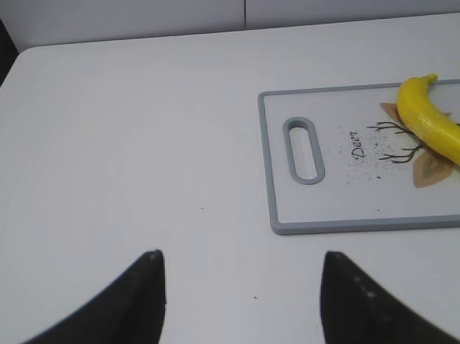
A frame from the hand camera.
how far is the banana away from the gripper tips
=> 38.8 centimeters
